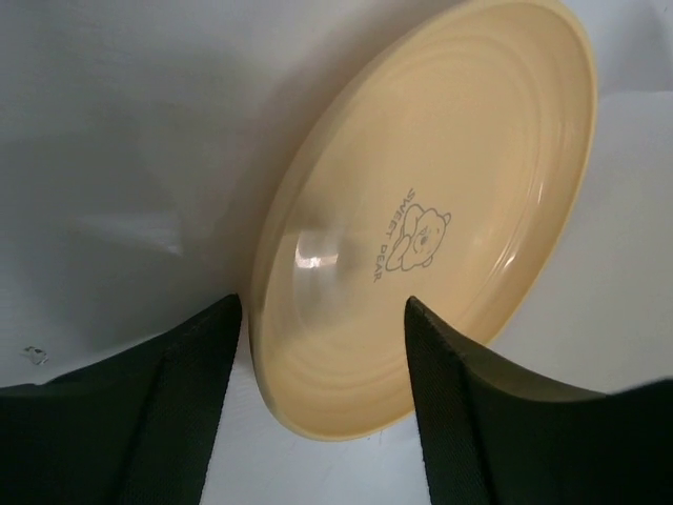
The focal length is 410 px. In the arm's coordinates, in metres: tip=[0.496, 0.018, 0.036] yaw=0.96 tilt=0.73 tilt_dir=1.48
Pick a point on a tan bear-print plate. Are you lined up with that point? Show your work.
Tan bear-print plate: at (431, 186)
Where the gripper would land if lowered vertically: (304, 289)
Error right in the image ≈ 0.062 m
Error up in the image ≈ 0.027 m
Image right, in the arm's axes = (cos(yaw), sin(yaw)) = (cos(0.96), sin(0.96)) = (0.574, 0.819)
Image up, in the arm's axes = (-sin(yaw), cos(yaw)) = (-0.819, 0.574)
Move = error right × image right + error up × image up = 0.062 × (0.574, 0.819) + 0.027 × (-0.819, 0.574) = (0.013, 0.066) m
Goal = tip + move = (0.496, 0.018) + (0.013, 0.066) = (0.509, 0.084) m
Distance to move = √(0.013² + 0.066²) = 0.067 m
Lined up (within 0.02 m)? 0.067 ≥ 0.02, so no
